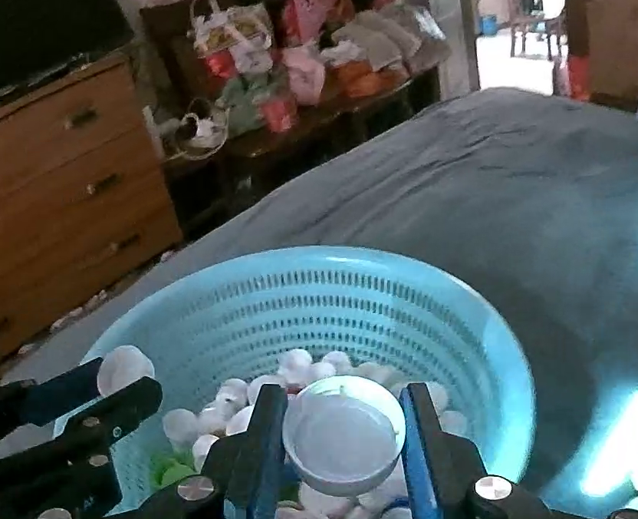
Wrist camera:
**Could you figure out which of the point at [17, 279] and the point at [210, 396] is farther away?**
the point at [17, 279]

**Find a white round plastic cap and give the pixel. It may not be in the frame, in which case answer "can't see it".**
[344, 438]

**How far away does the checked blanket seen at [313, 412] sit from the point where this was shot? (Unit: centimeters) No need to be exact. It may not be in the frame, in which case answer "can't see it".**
can't see it

